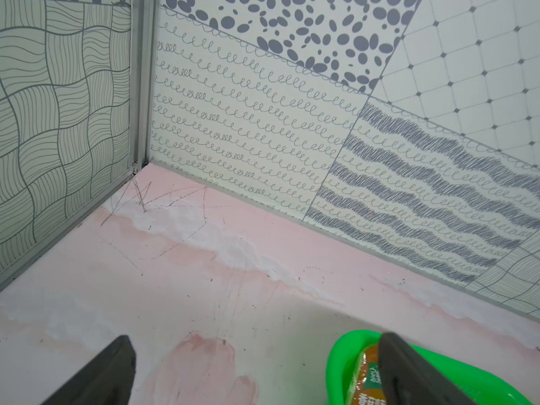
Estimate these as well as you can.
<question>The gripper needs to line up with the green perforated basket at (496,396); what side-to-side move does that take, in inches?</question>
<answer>It's 10.6 inches to the right.</answer>
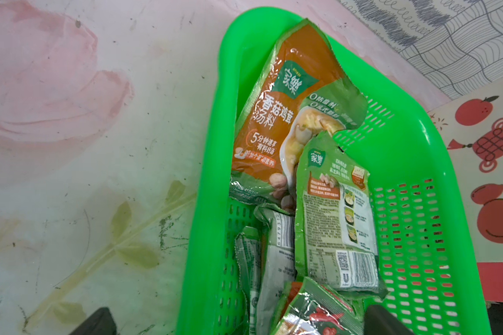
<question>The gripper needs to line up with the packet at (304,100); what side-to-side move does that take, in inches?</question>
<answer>It's 2.4 inches to the right.</answer>
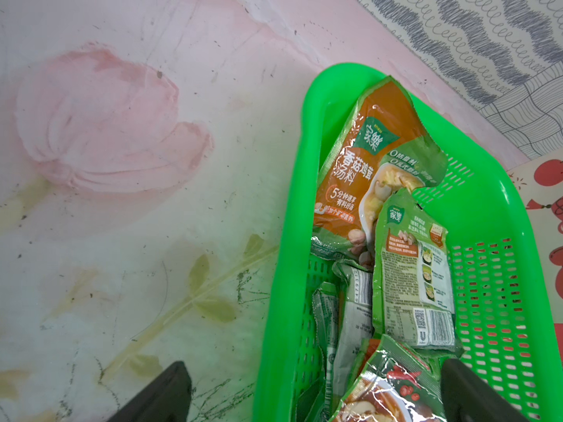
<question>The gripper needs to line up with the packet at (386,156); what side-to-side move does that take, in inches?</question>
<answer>It's 2.6 inches to the right.</answer>
